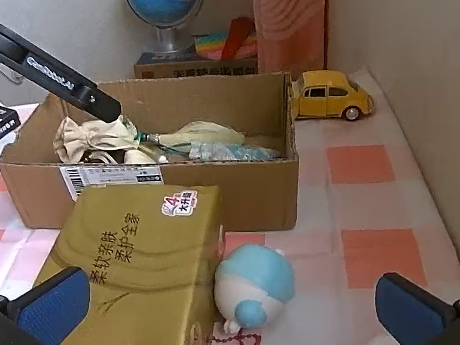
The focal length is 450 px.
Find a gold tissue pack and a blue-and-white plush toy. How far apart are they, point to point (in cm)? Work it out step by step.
Gold tissue pack: at (142, 263), depth ≈ 22.9 cm
Blue-and-white plush toy: at (253, 287), depth ≈ 24.0 cm
Offset across the image ≈ 6.1 cm
Depth offset = 24.0 - 22.9 = 1.1 cm
Total distance = √(offset across the image² + depth offset²) = √(6.1² + 1.1²) = 6.2 cm
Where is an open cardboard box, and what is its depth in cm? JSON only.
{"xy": [240, 197], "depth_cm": 30.5}
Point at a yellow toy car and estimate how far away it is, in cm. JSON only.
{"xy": [331, 102], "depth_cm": 44.6}
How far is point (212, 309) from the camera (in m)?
0.253
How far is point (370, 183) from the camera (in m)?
0.363
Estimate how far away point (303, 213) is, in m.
0.341
